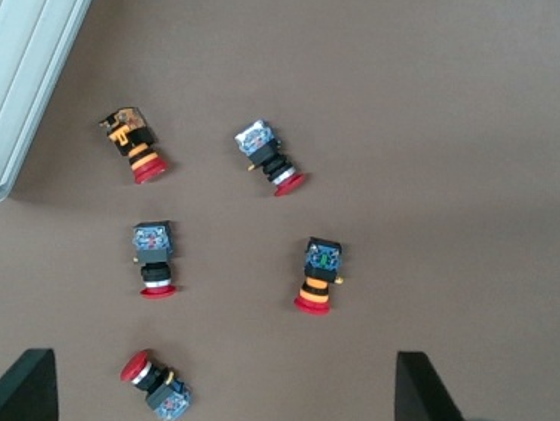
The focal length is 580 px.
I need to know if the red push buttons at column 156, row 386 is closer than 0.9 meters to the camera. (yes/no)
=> yes
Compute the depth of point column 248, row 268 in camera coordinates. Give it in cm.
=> 63.3 centimeters
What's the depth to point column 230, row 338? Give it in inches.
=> 25.6 inches
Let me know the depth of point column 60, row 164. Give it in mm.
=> 611 millimeters
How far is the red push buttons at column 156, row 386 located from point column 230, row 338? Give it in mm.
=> 96 millimeters
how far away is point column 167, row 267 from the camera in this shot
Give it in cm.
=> 61.4 centimeters
